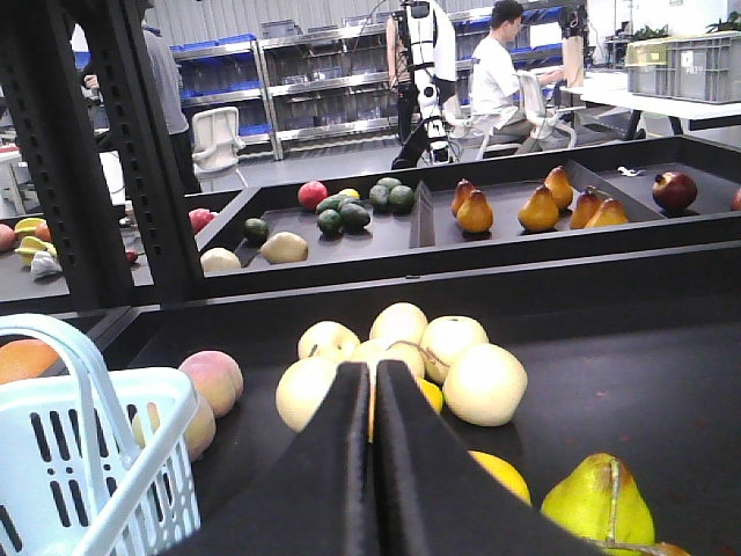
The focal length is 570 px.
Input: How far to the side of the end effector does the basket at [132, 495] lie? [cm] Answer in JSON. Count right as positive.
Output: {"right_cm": -13.4}
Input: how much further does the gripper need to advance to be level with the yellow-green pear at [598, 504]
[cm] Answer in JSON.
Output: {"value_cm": 19.6}
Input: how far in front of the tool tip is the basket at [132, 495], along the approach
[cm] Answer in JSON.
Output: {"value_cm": 16.2}
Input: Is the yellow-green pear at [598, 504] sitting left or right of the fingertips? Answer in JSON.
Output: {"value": "right"}
